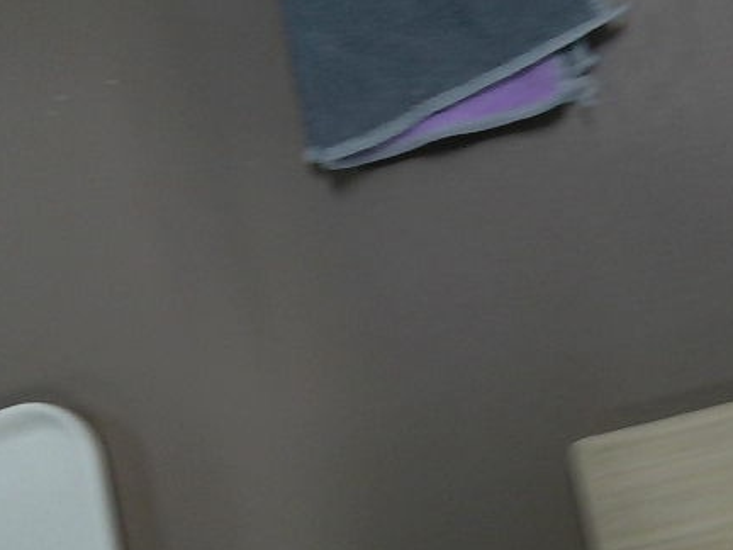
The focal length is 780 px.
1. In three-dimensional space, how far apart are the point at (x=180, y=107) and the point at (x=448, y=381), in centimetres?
~17.8 centimetres
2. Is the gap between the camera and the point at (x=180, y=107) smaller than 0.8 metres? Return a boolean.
true
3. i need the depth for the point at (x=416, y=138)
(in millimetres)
~327 millimetres
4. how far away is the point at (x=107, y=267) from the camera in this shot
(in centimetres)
~37.6 centimetres
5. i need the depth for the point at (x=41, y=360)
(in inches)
~15.0 inches
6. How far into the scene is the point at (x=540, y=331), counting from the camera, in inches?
~12.2 inches
